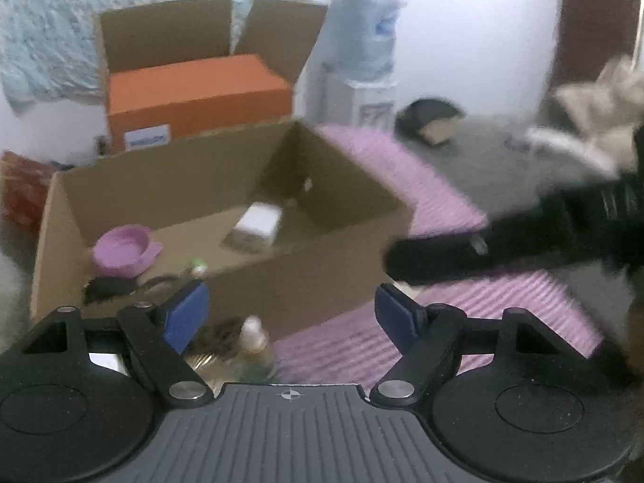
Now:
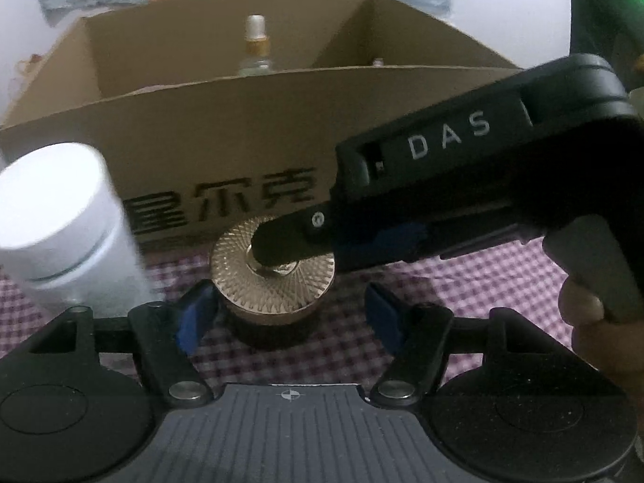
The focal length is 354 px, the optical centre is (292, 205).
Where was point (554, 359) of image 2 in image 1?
on the gripper
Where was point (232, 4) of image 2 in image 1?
[180, 153]
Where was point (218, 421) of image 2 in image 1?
on the gripper
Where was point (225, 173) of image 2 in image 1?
hidden
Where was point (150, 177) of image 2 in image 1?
hidden
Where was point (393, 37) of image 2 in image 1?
[317, 163]
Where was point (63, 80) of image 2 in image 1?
[57, 246]
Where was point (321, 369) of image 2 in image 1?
hidden
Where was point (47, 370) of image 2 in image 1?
on the gripper
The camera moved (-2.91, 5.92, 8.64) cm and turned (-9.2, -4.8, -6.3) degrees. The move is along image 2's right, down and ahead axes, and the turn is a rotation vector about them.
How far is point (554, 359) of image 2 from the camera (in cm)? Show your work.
Match in image 1: it moves with the camera, so can't triangulate
Estimated depth ≈ 6.0 cm
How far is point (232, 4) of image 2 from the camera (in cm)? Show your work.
Match in image 1: (180, 153)
Lens distortion: too large to triangulate
Estimated depth ≈ 29.9 cm
